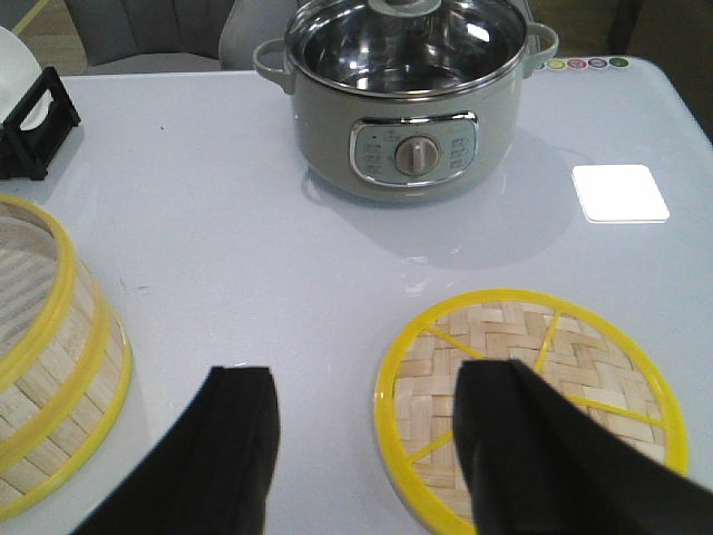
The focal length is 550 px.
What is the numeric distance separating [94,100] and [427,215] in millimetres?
495

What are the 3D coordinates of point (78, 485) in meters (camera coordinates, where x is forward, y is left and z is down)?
(0.406, 0.201, 0.169)

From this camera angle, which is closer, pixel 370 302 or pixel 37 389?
pixel 37 389

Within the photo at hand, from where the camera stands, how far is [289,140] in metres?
0.679

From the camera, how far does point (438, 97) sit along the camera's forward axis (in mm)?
479

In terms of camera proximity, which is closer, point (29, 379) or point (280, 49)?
point (29, 379)

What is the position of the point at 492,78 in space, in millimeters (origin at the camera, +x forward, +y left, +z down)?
(491, -125, -156)

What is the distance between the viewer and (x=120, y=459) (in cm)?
41.8

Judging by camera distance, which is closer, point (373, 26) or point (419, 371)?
point (419, 371)

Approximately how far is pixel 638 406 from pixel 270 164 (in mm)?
449

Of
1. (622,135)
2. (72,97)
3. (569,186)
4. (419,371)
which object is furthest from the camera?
(72,97)

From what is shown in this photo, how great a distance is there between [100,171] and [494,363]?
0.645 metres

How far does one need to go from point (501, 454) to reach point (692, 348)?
0.458 m

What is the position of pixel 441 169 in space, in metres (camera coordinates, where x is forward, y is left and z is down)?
(0.523, -0.085, -0.081)

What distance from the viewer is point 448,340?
0.444 metres

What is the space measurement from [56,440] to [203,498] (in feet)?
1.231

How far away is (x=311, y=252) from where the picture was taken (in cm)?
55.2

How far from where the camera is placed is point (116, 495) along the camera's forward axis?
7.2cm

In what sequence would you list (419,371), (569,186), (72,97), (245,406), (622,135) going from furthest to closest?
(72,97), (622,135), (569,186), (419,371), (245,406)

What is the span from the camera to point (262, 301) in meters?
0.513

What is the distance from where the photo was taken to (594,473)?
7.3 cm

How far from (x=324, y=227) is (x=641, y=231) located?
1.044 ft

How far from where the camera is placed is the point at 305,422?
16.95 inches
